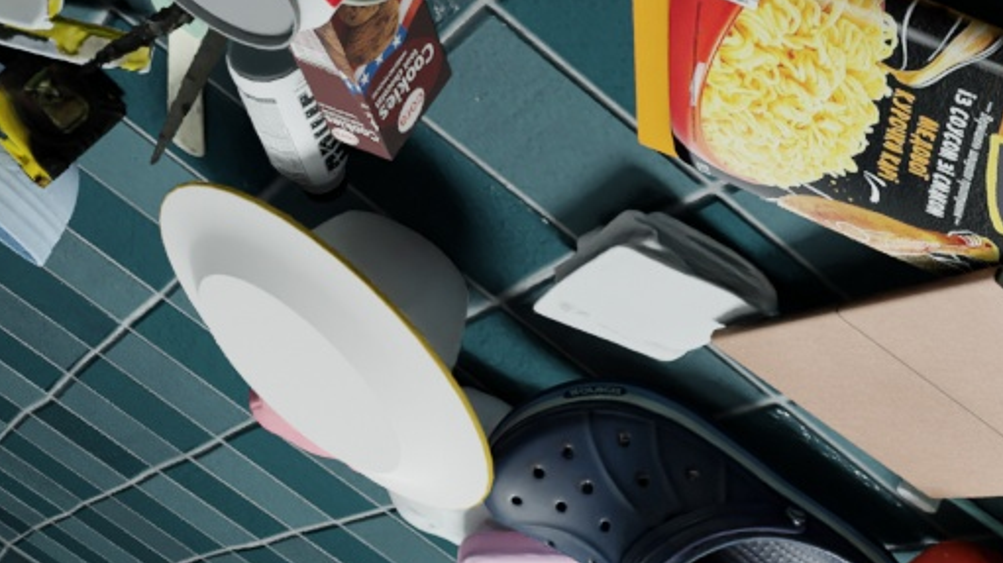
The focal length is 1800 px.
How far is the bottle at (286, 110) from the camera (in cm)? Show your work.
Edges: (243, 44), (326, 195)
Actual span ≈ 8.4 cm
Span in the image = √((326 − 243)² + (195 − 44)²) = 172 px
Depth = focal length × actual span ÷ span in the image = 1800 × 8.4 ÷ 172 = 87.9 cm
